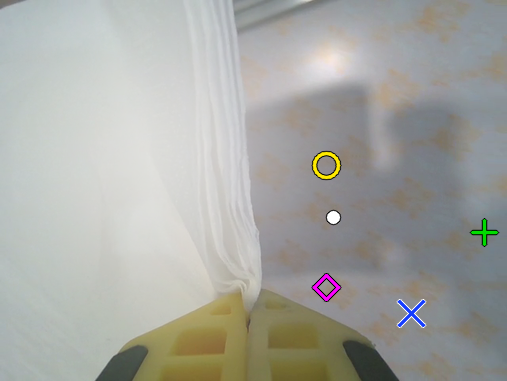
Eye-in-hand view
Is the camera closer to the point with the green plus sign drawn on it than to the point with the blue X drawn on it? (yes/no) Yes
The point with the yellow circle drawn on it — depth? 449 mm
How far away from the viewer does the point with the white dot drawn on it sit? 468 mm
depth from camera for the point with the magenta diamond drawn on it 505 mm
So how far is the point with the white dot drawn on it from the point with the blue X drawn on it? 192 mm
